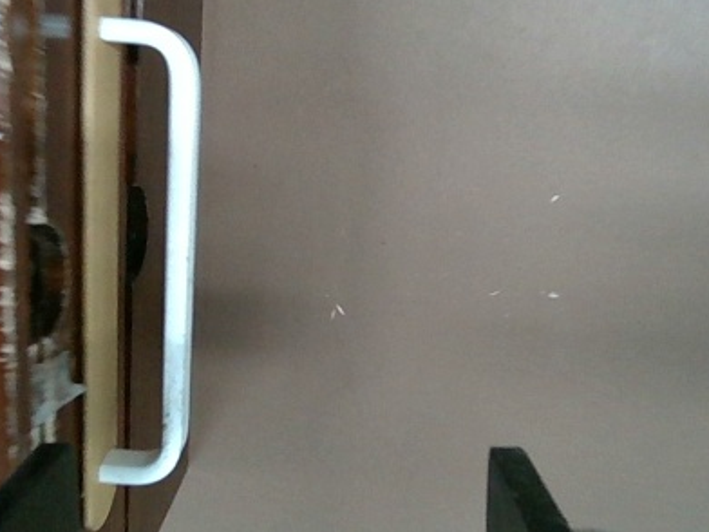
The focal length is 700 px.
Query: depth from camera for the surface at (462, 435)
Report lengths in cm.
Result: 42.7 centimeters
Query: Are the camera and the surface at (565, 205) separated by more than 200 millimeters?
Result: yes
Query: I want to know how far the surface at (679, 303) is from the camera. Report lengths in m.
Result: 0.404 meters
